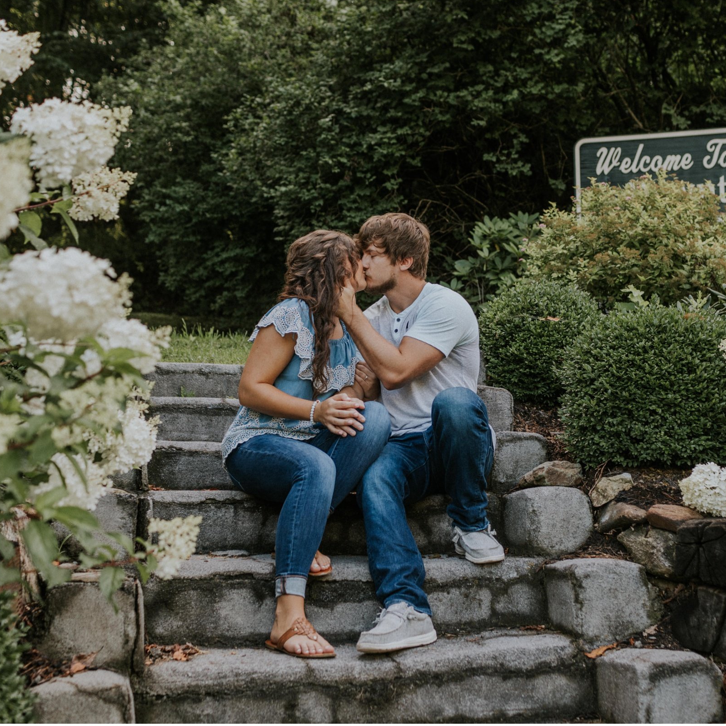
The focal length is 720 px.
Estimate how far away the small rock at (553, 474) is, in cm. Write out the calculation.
Edge pixels: (519, 479), (581, 476)
True size ≈ 26.3 cm
Size in the image = √((581 - 519)² + (479 - 476)²) = 62 px
Distance from the camera = focal length × true size / size in the image = 720 × 26.3 / 62 = 305.4 cm
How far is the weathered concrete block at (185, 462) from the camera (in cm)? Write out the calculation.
Edge pixels: (147, 482), (232, 482)
True size ≈ 34.3 cm
Size in the image = 232 - 147 = 85 px
Distance from the camera = focal length × true size / size in the image = 720 × 34.3 / 85 = 290.5 cm
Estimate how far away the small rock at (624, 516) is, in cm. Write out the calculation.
Edge pixels: (595, 525), (646, 511)
True size ≈ 20.2 cm
Size in the image = √((646 - 595)² + (525 - 511)²) = 53 px
Distance from the camera = focal length × true size / size in the image = 720 × 20.2 / 53 = 274.4 cm
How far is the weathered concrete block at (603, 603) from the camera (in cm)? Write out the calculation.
Edge pixels: (547, 607), (662, 607)
True size ≈ 39.4 cm
Size in the image = 662 - 547 = 115 px
Distance from the camera = focal length × true size / size in the image = 720 × 39.4 / 115 = 246.7 cm
